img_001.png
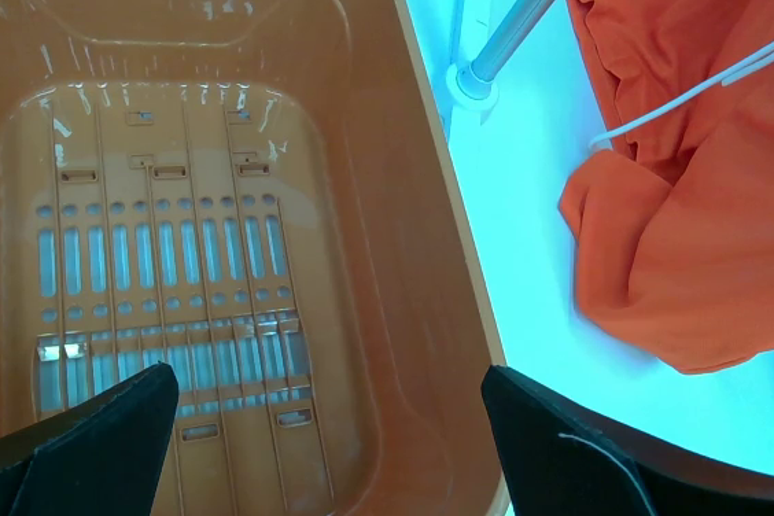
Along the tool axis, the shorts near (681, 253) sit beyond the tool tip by 23.5 cm.
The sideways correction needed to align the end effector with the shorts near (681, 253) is 27.8 cm to the right.
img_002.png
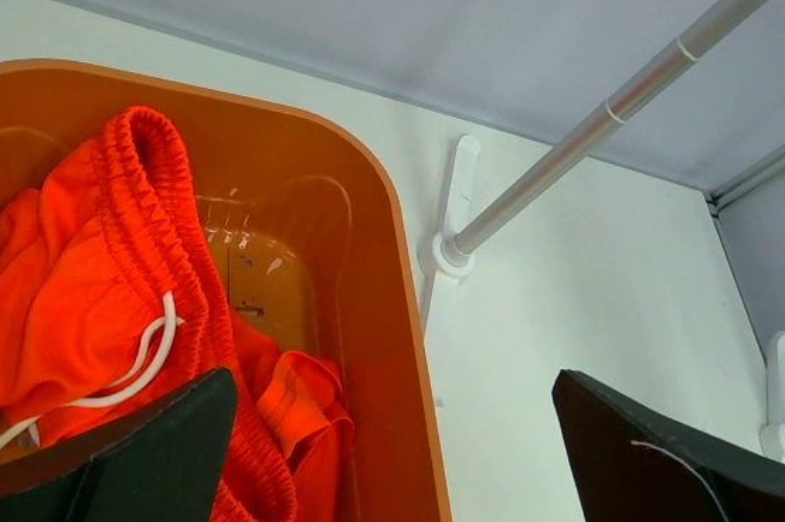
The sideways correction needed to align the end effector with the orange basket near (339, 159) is 4.8 cm to the left.
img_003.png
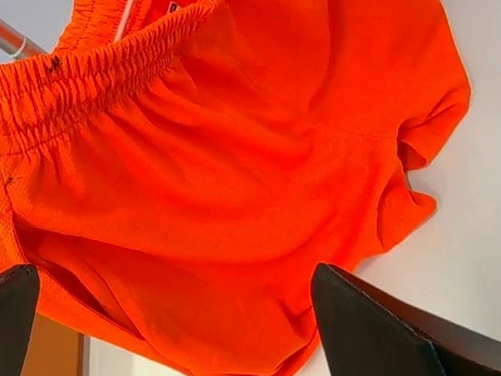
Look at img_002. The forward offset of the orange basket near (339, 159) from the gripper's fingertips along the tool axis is 27.1 cm.
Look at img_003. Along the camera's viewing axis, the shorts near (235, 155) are 35.5 cm out.
